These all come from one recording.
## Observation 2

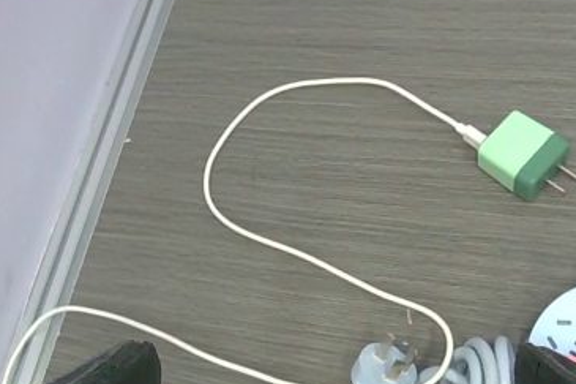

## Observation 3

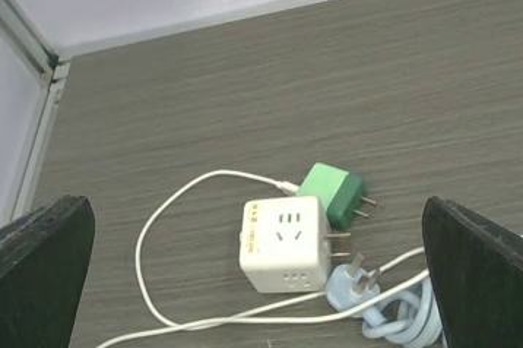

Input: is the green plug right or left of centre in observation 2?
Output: right
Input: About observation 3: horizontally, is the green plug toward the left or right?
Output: right
